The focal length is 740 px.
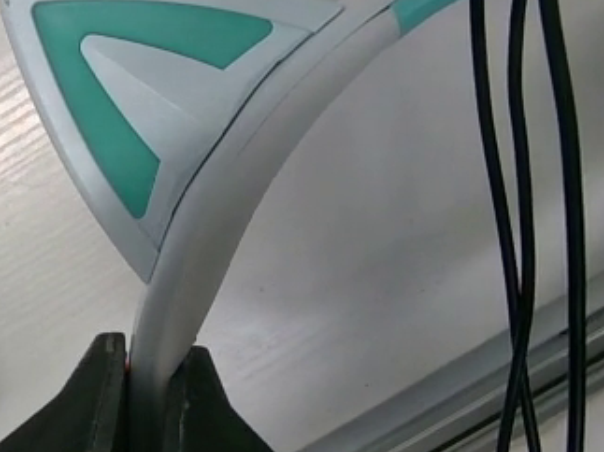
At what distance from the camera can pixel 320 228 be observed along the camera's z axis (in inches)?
11.29

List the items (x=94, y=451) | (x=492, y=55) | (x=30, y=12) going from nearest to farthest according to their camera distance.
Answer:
1. (x=94, y=451)
2. (x=30, y=12)
3. (x=492, y=55)

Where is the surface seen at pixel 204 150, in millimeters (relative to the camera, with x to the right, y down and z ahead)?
(-15, -12, 115)

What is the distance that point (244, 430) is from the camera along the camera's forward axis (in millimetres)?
95

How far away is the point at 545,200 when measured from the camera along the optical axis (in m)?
0.302

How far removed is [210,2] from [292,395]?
0.214 metres

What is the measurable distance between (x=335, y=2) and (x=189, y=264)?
0.149 feet

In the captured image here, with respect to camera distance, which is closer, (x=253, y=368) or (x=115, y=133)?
(x=115, y=133)

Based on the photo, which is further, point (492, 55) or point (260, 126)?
point (492, 55)

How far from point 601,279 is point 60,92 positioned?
260 mm

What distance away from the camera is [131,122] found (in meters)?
0.113

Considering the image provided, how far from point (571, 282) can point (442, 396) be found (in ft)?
0.221

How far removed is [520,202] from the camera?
0.299 meters

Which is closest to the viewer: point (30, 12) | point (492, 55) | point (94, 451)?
point (94, 451)

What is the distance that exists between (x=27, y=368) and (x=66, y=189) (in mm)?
74

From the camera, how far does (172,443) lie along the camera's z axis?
0.089m

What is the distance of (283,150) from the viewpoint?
0.117m

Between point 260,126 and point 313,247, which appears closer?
point 260,126

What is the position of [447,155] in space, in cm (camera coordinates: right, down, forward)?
(5.4, -2.6, 29.1)

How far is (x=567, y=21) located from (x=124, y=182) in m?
0.223

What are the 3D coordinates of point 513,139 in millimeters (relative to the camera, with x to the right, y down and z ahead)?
(78, -32, 293)

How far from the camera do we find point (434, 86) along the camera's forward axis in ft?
0.933

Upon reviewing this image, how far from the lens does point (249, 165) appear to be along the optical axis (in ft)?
0.376
